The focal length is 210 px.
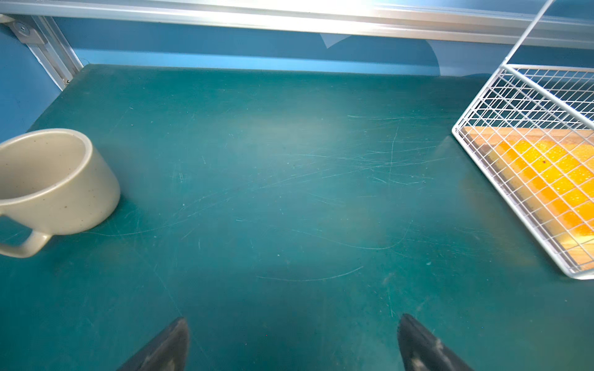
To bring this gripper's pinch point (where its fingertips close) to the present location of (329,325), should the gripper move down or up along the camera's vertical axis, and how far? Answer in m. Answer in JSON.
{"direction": "down", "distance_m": 0.037}

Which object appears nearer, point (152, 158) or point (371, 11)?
point (152, 158)

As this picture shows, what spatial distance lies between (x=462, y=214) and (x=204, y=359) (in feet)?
0.846

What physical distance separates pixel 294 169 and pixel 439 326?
176mm

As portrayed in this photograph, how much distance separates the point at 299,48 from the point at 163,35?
0.691 feet

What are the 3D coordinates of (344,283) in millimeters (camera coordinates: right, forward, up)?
(40, 166, -66)

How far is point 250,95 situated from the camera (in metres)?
0.301

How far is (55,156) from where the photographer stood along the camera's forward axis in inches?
6.76

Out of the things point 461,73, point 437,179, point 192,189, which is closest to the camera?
point 192,189

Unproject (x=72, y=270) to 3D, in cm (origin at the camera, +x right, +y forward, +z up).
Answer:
(-16.7, 15.6, -5.3)

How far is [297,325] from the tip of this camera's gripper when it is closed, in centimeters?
6.3

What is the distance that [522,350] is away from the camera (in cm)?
15.1

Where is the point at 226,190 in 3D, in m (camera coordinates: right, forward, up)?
(-0.067, 0.206, 0.004)

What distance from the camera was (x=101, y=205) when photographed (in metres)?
0.170

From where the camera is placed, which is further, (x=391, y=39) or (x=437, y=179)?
(x=391, y=39)

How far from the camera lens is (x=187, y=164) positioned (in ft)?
0.721

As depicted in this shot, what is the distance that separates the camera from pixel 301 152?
244mm

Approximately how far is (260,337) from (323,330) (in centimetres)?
4.4

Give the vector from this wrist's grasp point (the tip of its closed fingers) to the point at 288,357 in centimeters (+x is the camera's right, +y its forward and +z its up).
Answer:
(-0.4, 4.1, -5.0)

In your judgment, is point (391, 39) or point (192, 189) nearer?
point (192, 189)

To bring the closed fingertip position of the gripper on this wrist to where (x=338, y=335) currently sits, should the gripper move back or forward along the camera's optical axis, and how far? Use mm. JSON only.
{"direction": "forward", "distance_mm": 50}

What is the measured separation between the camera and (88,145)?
0.525 ft

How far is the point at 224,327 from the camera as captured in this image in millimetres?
143

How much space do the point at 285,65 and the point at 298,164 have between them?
0.726 ft

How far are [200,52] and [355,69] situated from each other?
26.8 centimetres

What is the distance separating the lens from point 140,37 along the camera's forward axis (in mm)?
321

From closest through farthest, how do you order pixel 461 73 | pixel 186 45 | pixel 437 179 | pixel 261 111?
pixel 437 179 < pixel 261 111 < pixel 186 45 < pixel 461 73
